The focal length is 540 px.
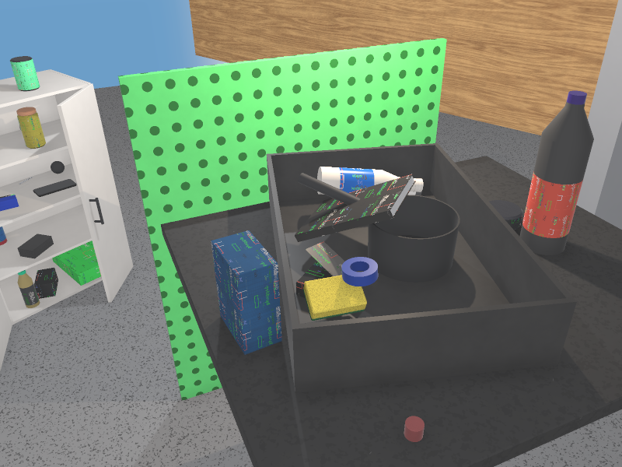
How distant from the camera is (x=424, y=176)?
1.30 meters

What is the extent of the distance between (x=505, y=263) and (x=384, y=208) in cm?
23.1

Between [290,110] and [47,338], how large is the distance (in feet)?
4.43

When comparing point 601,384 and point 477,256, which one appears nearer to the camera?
point 601,384

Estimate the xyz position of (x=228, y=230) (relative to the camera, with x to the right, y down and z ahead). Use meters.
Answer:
(-0.179, -0.006, 1.178)

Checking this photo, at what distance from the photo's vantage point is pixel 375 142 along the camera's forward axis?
1.64 metres

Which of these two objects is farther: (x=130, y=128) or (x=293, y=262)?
(x=130, y=128)

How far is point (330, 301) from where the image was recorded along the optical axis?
88.3 cm

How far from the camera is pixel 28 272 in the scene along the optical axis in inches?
96.54

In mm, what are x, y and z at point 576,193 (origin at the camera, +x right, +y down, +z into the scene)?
(495, -75, 1016)

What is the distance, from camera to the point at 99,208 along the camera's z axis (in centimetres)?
206.9

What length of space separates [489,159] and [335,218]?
2.123ft

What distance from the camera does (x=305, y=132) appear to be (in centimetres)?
153.0

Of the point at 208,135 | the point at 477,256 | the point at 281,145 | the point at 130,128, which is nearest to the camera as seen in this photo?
the point at 477,256

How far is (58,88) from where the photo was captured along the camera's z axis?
2016mm

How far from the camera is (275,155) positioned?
1.23m

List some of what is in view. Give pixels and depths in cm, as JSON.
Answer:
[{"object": "cylinder", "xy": [414, 429], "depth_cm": 70.1}, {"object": "pot", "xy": [407, 222], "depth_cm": 112.5}, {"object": "sponge", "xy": [333, 298], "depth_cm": 88.6}]

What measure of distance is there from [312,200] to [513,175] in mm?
530
